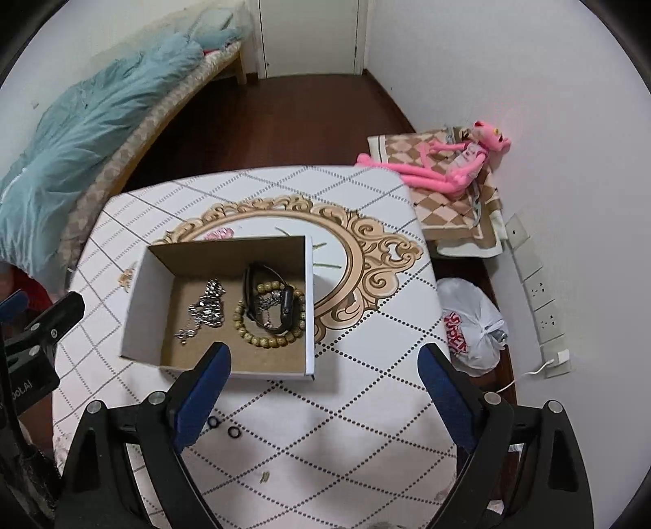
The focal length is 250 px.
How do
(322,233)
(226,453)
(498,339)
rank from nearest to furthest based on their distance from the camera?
(226,453) < (322,233) < (498,339)

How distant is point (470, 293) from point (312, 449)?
23.46 inches

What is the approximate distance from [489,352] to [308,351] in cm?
58.3

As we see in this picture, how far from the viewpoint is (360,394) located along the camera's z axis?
0.730ft

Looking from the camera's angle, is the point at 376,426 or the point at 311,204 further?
the point at 311,204

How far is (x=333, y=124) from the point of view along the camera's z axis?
4.020 feet

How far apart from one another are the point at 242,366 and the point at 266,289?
8.5 cm

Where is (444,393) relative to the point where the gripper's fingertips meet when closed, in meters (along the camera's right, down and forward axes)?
(0.044, 0.007, -0.050)

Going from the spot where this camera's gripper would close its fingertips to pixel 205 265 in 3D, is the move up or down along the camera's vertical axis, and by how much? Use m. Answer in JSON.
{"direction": "up", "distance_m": 0.049}

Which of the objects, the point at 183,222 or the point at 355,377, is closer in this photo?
the point at 355,377

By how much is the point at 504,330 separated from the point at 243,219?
2.086 ft

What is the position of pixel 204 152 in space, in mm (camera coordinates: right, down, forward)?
(-640, -663, 1114)

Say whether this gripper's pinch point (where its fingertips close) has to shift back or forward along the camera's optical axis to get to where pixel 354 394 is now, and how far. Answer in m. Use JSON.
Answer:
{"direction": "forward", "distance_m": 0.093}

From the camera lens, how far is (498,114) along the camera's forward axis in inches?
19.26

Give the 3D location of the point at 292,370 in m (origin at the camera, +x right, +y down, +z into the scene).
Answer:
(-0.031, 0.091, 0.231)

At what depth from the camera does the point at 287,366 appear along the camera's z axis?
0.233m

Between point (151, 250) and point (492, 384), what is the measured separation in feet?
2.838

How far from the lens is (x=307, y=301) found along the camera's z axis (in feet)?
0.624

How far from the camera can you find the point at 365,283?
277mm

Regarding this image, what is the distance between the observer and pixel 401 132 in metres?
1.225

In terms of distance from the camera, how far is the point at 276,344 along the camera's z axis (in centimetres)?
23.8

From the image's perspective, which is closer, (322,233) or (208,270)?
(208,270)

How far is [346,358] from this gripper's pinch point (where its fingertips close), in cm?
12.0

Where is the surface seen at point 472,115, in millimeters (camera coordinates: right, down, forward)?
(507, -550, 613)

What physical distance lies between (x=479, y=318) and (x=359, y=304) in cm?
45.7

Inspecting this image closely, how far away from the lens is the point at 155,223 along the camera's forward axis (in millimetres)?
320

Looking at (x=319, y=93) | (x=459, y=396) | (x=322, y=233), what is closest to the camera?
(x=459, y=396)
